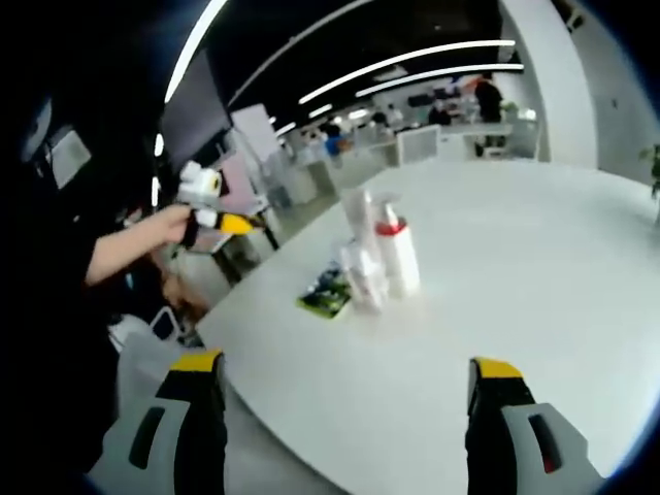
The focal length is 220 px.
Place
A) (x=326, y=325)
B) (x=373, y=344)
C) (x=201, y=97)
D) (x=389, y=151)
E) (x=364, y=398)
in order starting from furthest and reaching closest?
(x=389, y=151) > (x=201, y=97) > (x=326, y=325) > (x=373, y=344) > (x=364, y=398)

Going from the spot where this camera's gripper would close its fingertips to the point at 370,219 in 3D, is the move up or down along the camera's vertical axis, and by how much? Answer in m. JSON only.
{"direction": "up", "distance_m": 0.110}

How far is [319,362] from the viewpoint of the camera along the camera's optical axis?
296 millimetres

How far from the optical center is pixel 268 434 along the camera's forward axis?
0.705 feet

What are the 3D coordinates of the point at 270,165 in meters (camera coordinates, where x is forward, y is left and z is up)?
(3.763, 1.385, 1.766)

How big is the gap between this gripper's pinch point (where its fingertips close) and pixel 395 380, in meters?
0.153

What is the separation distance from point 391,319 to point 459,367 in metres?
0.132

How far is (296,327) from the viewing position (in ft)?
1.230

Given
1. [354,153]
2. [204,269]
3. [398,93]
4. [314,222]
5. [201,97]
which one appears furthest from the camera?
[398,93]

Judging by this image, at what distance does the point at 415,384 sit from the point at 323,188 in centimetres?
379.6

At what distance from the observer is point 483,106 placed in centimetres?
272.7

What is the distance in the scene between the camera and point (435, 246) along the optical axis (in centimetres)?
42.5

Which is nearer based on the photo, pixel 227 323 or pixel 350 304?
pixel 350 304

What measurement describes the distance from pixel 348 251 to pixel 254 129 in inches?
185.78

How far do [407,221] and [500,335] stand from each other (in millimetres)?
392

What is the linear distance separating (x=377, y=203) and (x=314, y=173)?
3635mm

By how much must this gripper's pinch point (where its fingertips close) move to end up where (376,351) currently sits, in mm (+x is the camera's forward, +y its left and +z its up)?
(154, -35, -74)

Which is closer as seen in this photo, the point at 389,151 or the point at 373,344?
the point at 373,344

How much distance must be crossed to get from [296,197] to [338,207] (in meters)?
3.283

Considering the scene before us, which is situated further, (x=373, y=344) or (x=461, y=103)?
(x=461, y=103)

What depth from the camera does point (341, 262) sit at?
0.318m

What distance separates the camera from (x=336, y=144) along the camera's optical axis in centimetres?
281.8

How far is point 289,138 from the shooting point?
4.351 metres

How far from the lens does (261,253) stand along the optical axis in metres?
2.065

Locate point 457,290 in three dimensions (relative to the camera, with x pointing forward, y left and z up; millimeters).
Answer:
(313, -182, -52)

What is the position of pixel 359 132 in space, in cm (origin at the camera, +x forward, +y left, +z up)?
(373.9, -31.3, 242.7)

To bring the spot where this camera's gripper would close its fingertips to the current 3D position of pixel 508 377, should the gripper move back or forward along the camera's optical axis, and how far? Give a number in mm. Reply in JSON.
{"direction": "back", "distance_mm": 65}
